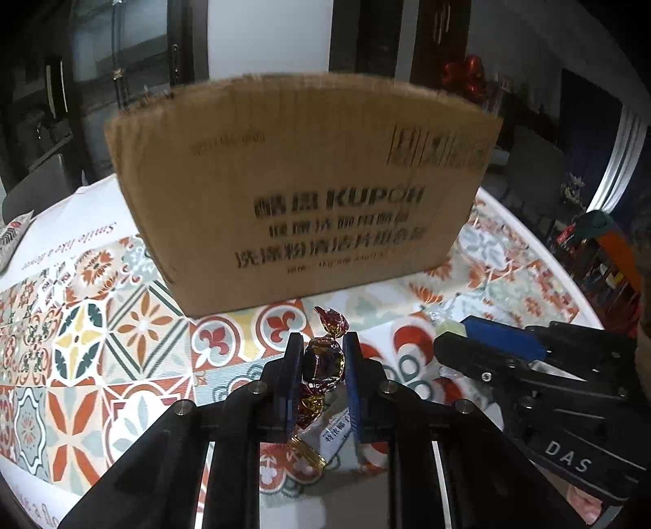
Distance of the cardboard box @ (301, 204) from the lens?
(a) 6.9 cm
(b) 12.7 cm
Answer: b
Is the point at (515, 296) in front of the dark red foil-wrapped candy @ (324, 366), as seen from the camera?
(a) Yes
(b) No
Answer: b
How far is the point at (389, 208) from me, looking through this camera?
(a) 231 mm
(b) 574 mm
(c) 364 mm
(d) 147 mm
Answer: d
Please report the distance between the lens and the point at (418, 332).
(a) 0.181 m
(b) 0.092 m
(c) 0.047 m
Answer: a
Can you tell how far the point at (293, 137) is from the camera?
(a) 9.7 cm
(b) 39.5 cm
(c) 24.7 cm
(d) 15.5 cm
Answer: a
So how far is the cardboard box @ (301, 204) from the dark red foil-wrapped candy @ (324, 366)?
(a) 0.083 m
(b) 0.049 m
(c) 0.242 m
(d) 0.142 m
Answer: a
